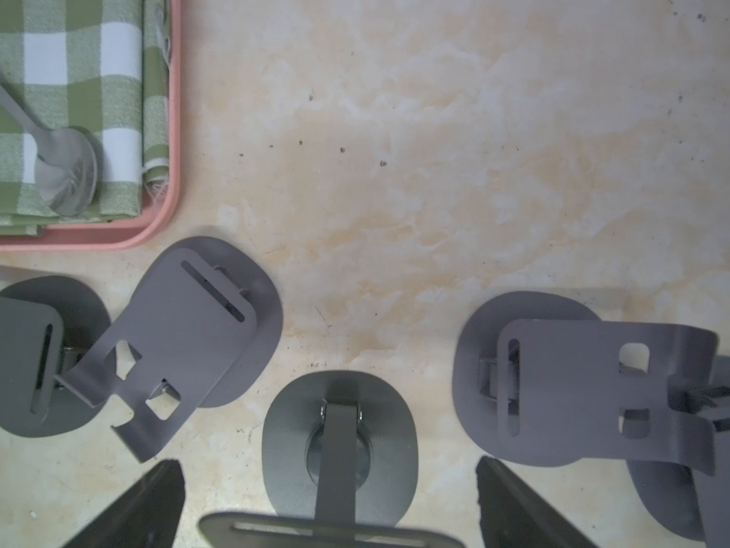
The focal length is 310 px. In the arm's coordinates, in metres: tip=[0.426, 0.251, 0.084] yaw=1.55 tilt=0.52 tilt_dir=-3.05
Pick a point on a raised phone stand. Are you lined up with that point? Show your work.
Raised phone stand: pixel (383, 426)
Spot straight below the gripper: (339, 407)
Gap right in the image ≈ 0.022 m
Gap up in the image ≈ -0.012 m
Image right, in the arm's axes = (cos(yaw), sin(yaw)) = (cos(1.55), sin(1.55)) = (0.021, 1.000)
Image up, in the arm's axes = (-sin(yaw), cos(yaw)) = (-1.000, 0.021)
Move = gap right · image right + gap up · image up = 0.022 · (0.021, 1.000) + (-0.012) · (-1.000, 0.021) = (0.012, 0.022) m
Target = tip + move = (0.426, 0.251) + (0.012, 0.022) = (0.438, 0.273) m
Distance to move = √(0.012² + 0.022²) = 0.025 m
Lined up (within 0.02 m)? 0.025 ≥ 0.02, so no
